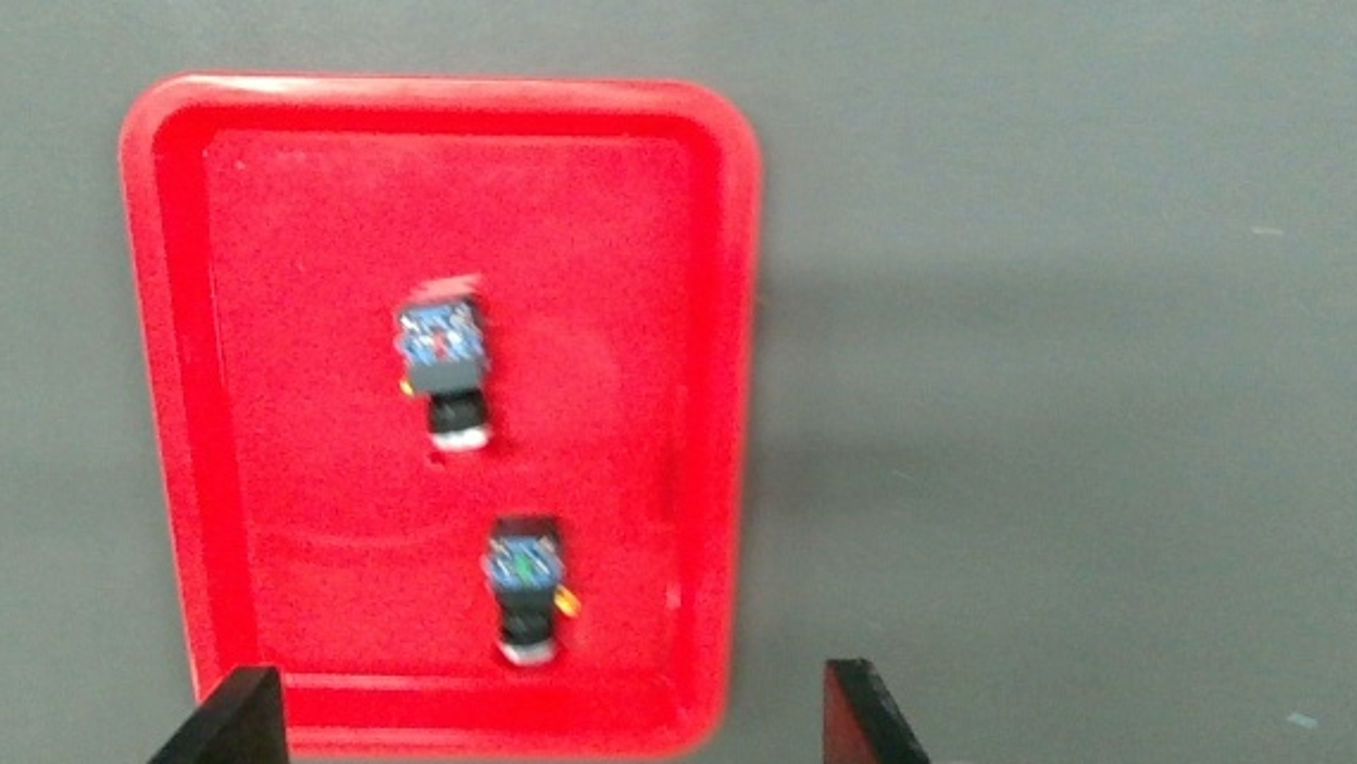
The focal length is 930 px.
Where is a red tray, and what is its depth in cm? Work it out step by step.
Pixel: (294, 198)
Opposite edges: (156, 412), (744, 421)
Size in pixels = sqrt((744 - 156)**2 + (421 - 412)**2) = 588 px
Physical size ~ 26.2 cm
Distance = focal length * physical size / size in pixels = 930 * 26.2 / 588 = 41.4 cm
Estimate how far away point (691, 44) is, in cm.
38.8
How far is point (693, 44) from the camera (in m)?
0.39
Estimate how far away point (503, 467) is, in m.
0.44
